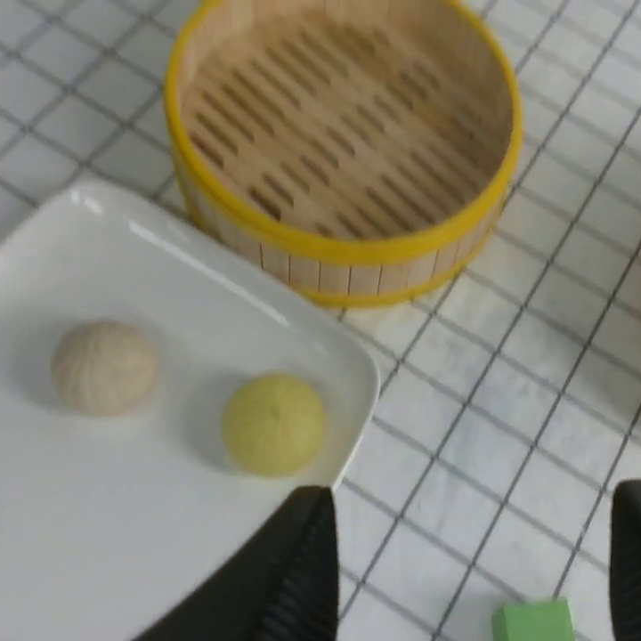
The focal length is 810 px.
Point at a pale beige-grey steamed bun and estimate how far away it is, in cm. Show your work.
Location: (103, 366)
Endpoints: (89, 413), (119, 323)
Apparent span = √((119 - 89)² + (413 - 323)²) = 95 px
Real span ≈ 5.2 cm
Distance = focal length × real span / apparent span = 810 × 5.2 / 95 = 44.3 cm
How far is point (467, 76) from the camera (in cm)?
57.5
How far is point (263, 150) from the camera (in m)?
0.533
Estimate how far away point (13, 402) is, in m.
0.454
